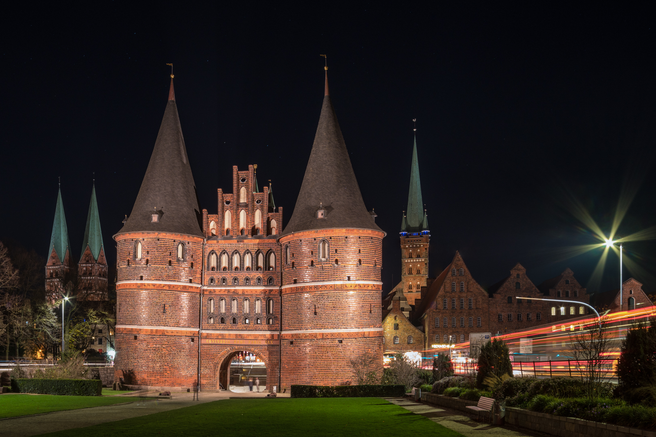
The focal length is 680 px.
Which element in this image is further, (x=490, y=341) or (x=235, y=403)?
(x=235, y=403)

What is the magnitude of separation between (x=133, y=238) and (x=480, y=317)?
143 feet

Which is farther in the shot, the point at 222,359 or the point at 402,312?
the point at 402,312

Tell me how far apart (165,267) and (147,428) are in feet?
83.8

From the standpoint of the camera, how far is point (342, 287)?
1660 inches

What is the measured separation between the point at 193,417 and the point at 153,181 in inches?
1037

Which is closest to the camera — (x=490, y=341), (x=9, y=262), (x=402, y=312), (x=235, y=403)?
(x=490, y=341)

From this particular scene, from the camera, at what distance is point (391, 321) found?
244 feet

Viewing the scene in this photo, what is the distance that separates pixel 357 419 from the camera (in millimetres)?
22125

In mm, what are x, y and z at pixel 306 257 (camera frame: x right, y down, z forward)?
(-1327, 2488, 43125)

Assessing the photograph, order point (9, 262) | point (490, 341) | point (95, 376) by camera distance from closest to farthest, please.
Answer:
1. point (490, 341)
2. point (95, 376)
3. point (9, 262)

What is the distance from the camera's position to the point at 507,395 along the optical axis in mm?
22062

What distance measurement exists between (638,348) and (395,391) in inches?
796

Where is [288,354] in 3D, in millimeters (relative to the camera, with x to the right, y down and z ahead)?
(-2504, 8685, 43625)

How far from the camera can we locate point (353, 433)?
719 inches

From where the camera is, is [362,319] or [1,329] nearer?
[362,319]

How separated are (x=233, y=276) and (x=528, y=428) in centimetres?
2995

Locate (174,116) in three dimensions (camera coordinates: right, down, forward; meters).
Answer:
(-11.14, -7.39, 49.69)

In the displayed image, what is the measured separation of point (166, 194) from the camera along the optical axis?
46.3 meters

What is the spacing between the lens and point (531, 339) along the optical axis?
68125mm

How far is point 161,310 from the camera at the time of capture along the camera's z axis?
43.9 metres

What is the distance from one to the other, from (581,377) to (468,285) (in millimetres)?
53897

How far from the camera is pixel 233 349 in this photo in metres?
45.5
